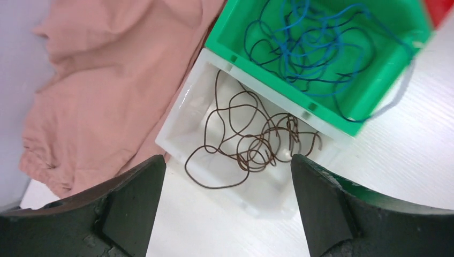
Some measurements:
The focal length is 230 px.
Taking x to grow rightward, would the offset dx = x_object - x_centre for the pink cloth near (125,44) be positive or negative?
Negative
If you guide a person sharing the camera's view toward the pink cloth near (125,44) by clock directions, with 12 straight ahead, is it closer to 9 o'clock or 3 o'clock?
9 o'clock
To centre the green plastic bin near (401,13) by trimming the frame, which side should I trim, right or left?
Left
